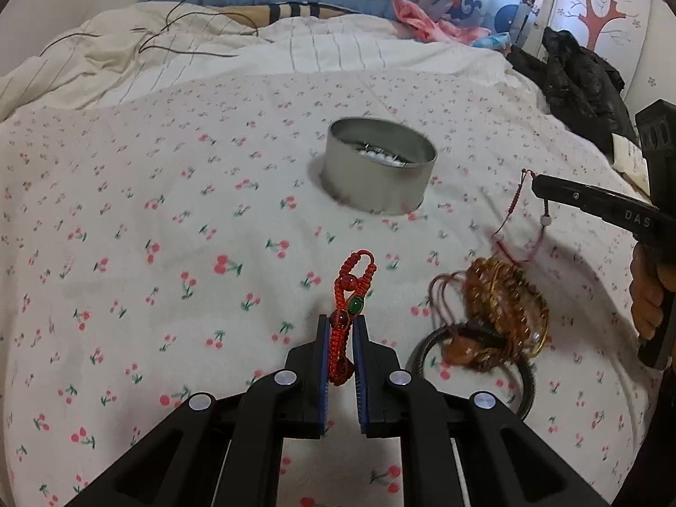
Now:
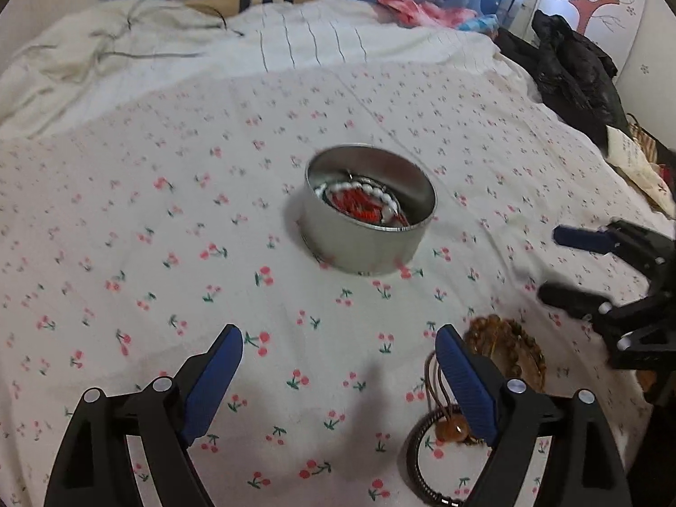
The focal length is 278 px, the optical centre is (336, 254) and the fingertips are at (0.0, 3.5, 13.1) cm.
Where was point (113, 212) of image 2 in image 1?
[158, 156]
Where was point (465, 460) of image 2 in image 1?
[472, 383]
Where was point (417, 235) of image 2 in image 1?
[421, 185]
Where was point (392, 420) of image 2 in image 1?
[398, 329]
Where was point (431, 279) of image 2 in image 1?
[435, 223]
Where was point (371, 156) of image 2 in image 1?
[385, 130]
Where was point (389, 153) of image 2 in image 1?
[400, 127]
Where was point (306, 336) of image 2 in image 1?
[321, 246]
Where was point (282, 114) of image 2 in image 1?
[309, 102]
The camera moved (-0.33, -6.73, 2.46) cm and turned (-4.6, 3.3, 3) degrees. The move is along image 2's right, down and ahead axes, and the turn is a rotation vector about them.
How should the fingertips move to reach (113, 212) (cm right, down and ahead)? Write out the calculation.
In image 1: (158, 156)
Lens distortion: too large to triangulate
Depth by eye ~ 17.6 cm
Right of the camera ~ -18.7 cm
Down from the camera ~ -3.5 cm
Offset = (right, down, depth) - fingertips = (-18.7, -3.5, 17.6) - (0.0, 3.5, 13.1) = (-18.7, -7.0, 4.5) cm
If I closed now, would that point be between the fingertips? no
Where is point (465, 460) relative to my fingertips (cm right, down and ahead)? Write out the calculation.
In image 1: (472, 383)
Lens distortion: too large to triangulate
Depth by eye ~ 12.5 cm
Right of the camera ~ 8.1 cm
Down from the camera ~ 13.0 cm
Offset = (right, down, depth) - fingertips = (8.1, 13.0, 12.5) - (0.0, 3.5, 13.1) = (8.1, 9.5, -0.6) cm
If I closed now, would that point be between the fingertips? no
